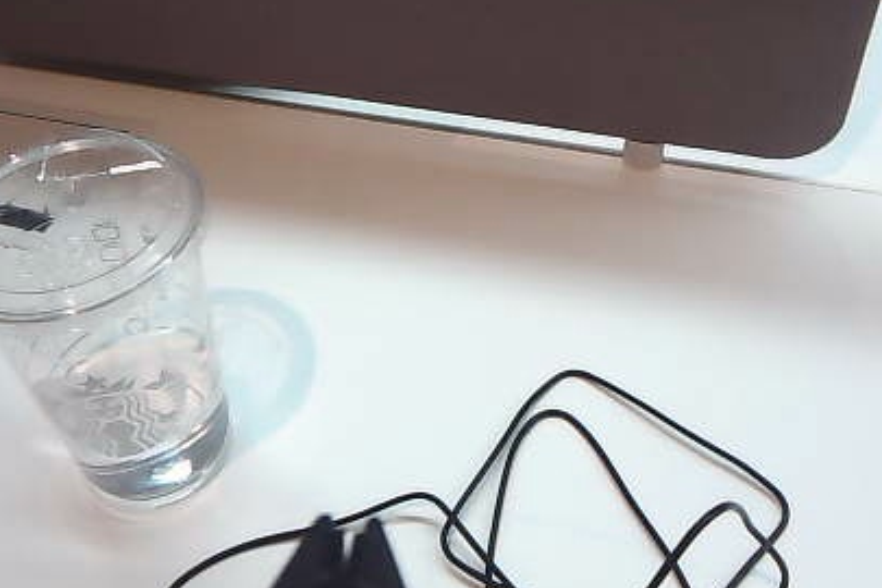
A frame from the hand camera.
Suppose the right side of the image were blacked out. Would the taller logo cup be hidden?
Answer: no
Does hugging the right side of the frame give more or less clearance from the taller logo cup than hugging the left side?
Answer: more
